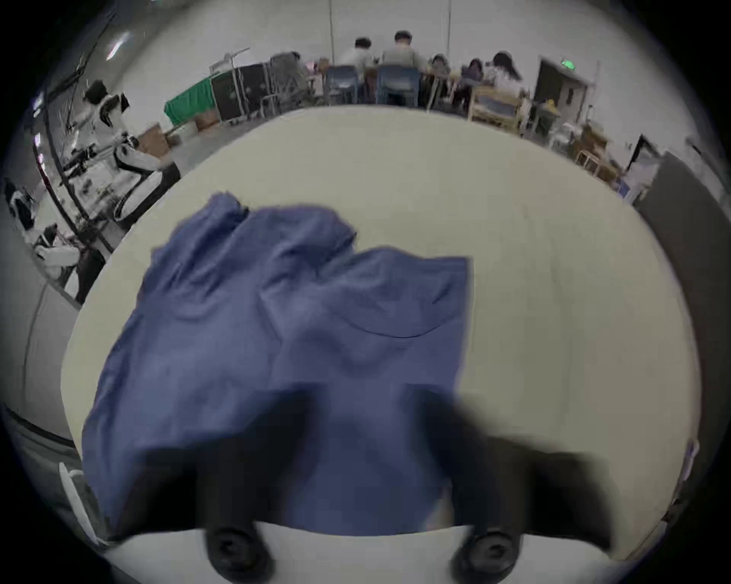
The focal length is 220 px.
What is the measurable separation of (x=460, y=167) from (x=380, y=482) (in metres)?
0.44

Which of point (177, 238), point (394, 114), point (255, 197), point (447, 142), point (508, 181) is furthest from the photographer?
point (394, 114)

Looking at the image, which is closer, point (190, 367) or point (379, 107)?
point (190, 367)

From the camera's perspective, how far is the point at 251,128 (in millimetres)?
2349

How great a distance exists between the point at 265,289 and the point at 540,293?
27.9 cm

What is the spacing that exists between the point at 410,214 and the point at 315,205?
0.387 feet

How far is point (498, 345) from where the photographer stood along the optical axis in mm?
156

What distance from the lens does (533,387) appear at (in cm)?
13.4

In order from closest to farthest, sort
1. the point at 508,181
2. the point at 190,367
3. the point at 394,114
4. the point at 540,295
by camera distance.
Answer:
the point at 190,367, the point at 540,295, the point at 508,181, the point at 394,114

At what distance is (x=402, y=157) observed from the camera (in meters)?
0.34

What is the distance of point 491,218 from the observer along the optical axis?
0.25 metres

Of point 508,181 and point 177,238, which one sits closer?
point 177,238

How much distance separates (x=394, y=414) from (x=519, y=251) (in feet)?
0.78

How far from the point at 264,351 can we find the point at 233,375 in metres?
0.03

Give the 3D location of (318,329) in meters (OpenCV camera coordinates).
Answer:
(-0.026, 0.020, 0.117)

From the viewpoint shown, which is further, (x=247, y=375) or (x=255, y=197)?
(x=255, y=197)

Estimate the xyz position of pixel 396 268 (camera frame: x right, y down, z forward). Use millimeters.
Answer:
(27, -21, 189)

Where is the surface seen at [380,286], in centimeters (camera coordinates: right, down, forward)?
(1.2, -0.6, 17.5)

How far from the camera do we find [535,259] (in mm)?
210

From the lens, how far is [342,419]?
95 mm

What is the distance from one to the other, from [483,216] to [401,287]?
174 mm

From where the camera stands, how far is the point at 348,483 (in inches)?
2.89

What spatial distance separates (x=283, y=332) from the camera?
0.16m
